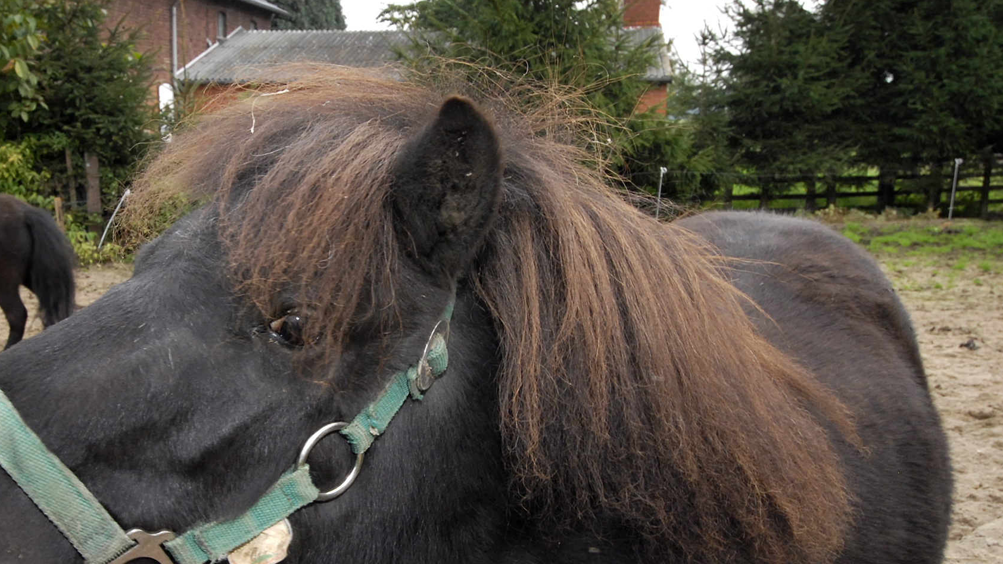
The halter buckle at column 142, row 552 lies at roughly 0.670 m from the camera.
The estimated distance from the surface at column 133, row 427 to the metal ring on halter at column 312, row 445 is 0.107 m.
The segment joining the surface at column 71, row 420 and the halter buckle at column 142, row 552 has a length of 0.087 m.
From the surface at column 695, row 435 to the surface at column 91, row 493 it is 0.389 m.
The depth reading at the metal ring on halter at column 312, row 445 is 0.701 m.
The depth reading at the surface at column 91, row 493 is 0.664 m.
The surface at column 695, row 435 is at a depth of 0.762 m.
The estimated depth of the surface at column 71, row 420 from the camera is 0.663 m.
